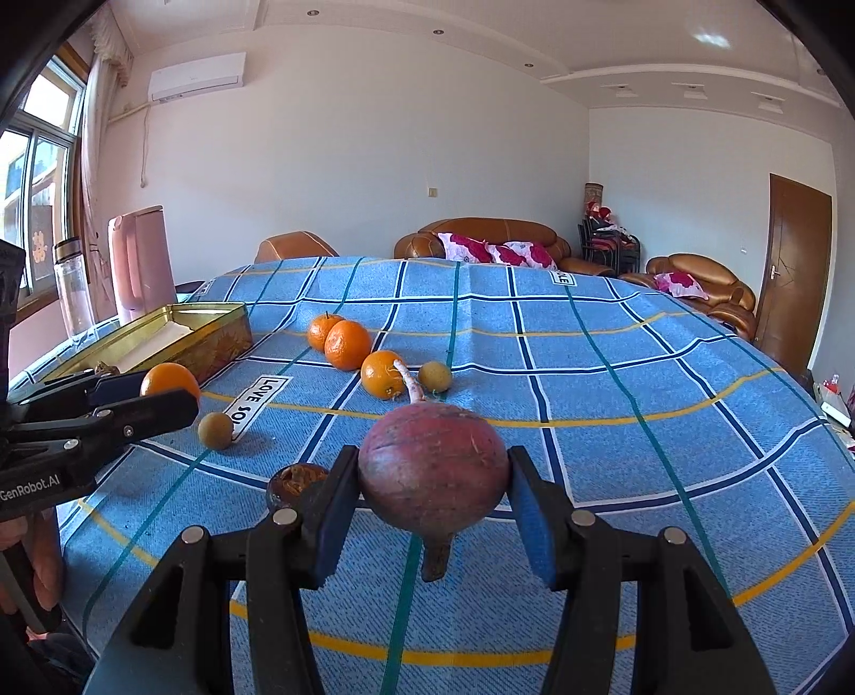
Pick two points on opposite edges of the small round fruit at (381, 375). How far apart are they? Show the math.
Physical span ≈ 3.8 cm
Endpoints: (377, 351), (385, 399)
Span in the image = √((385 - 377)² + (399 - 351)²) = 49 px
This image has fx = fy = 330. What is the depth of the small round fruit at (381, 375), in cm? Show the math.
Depth = focal length · physical span / span in the image = 330 · 3.8 / 49 = 25.6 cm
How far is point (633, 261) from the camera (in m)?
3.309
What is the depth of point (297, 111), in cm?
184.1
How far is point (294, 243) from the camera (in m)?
1.391
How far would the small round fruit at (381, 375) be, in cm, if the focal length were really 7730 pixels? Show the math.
Depth = focal length · physical span / span in the image = 7730 · 3.8 / 49 = 599.5 cm
